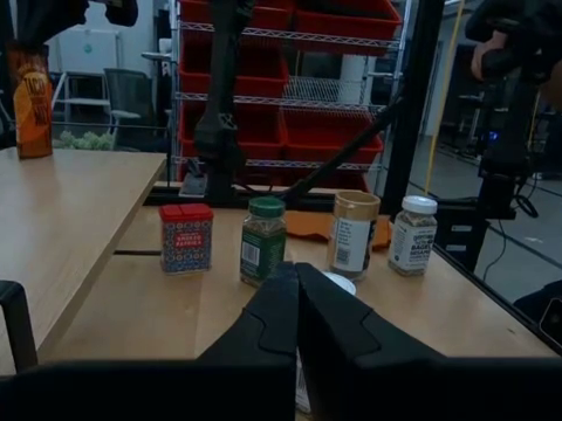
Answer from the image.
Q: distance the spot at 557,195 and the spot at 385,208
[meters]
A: 4.706
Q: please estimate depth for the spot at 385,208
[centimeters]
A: 84.3
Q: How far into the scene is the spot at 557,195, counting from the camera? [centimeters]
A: 449.8
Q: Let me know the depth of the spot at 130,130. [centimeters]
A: 338.6
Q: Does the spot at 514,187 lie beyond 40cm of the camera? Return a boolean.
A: true
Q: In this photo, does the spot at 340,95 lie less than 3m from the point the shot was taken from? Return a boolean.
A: true
